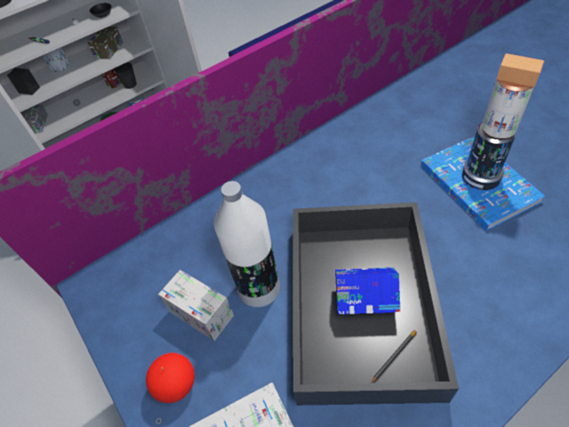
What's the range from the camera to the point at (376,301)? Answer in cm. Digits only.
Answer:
82.3
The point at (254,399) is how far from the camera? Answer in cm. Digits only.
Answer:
78.2
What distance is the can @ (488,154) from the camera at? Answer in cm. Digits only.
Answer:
93.3
